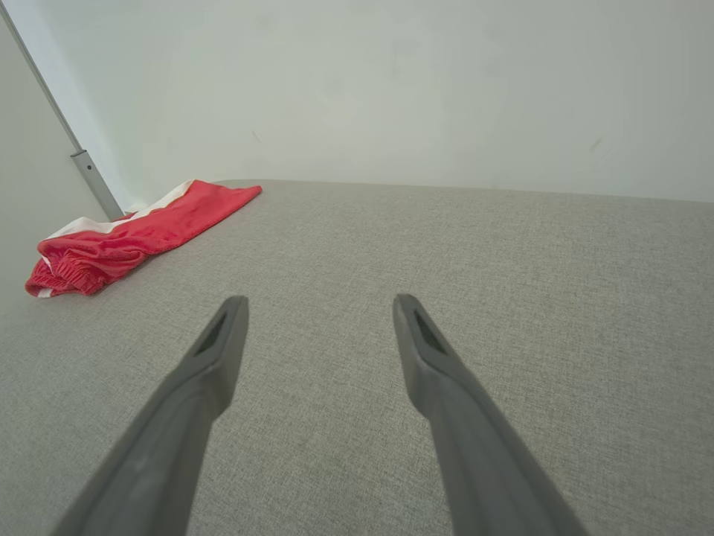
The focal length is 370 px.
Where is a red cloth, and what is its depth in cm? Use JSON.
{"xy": [90, 255], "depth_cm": 35.5}
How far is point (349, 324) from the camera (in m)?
0.248
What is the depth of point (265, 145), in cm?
71.5
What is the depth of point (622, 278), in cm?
23.4
